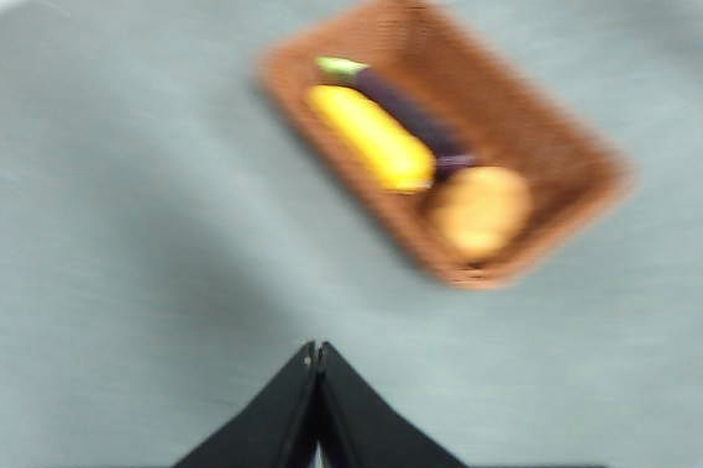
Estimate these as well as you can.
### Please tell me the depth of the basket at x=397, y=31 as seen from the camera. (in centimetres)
approximately 59.0 centimetres

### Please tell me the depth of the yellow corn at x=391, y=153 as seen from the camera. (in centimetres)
approximately 50.7 centimetres

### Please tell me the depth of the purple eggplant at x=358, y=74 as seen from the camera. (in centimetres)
approximately 56.6 centimetres

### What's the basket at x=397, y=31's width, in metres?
approximately 0.188 metres

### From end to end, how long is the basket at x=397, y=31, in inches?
approximately 11.9 inches

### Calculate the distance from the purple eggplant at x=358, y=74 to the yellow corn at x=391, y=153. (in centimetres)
approximately 11.0 centimetres

